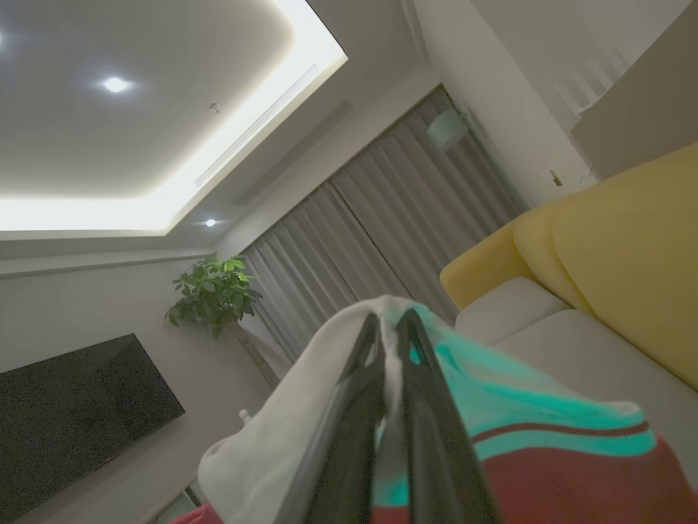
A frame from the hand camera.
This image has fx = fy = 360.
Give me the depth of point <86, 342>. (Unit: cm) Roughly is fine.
255 cm
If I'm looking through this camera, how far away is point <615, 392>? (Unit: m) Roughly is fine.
0.60 m
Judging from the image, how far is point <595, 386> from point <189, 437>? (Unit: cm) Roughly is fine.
279 cm
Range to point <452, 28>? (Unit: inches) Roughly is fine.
77 in
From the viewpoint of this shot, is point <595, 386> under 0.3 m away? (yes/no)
no
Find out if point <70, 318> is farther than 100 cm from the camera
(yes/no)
yes
